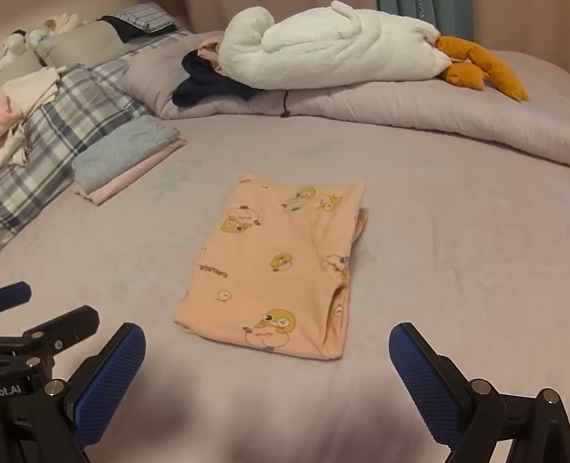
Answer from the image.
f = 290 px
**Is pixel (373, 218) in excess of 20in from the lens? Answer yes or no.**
No

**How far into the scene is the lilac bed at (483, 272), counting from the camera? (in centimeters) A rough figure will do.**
Approx. 24cm

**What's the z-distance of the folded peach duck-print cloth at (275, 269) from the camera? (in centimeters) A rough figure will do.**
Approx. 27cm

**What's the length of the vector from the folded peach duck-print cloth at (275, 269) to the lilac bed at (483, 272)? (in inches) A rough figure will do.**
Approx. 8in

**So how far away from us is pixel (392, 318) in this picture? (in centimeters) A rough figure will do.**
Approx. 22cm

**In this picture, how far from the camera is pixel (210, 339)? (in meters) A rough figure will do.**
Approx. 0.23m

